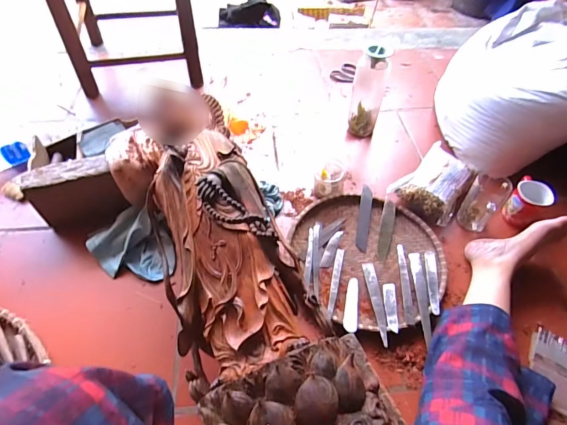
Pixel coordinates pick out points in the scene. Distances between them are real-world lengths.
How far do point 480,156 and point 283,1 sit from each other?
47.11 inches

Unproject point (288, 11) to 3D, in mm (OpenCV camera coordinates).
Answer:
(27, -938, 1696)

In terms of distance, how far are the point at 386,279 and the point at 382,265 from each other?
0.107 ft

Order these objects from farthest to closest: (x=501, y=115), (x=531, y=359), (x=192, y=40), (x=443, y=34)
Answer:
(x=443, y=34) > (x=192, y=40) > (x=501, y=115) > (x=531, y=359)

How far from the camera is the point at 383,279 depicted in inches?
30.40

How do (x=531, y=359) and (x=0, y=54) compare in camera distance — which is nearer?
(x=531, y=359)

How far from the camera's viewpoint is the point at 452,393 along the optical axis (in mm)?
516

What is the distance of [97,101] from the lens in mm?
1182

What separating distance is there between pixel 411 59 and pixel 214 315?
1.28 meters

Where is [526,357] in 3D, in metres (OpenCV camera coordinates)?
(0.455, 0.271, 0.669)

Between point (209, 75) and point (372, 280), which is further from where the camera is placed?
point (209, 75)

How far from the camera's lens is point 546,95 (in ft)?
2.95

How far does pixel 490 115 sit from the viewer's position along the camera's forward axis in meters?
1.02

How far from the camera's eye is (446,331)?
0.65 m

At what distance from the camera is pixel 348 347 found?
0.60 meters

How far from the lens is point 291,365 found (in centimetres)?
43.8

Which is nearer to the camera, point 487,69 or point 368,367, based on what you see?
point 368,367

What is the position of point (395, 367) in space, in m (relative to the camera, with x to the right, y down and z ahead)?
(0.205, 0.284, 0.661)

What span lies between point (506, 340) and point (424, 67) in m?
1.06

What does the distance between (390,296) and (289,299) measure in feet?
0.94

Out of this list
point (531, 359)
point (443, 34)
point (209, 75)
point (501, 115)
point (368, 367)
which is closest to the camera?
point (368, 367)

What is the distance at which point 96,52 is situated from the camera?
1411 mm

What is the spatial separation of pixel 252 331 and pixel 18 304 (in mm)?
519
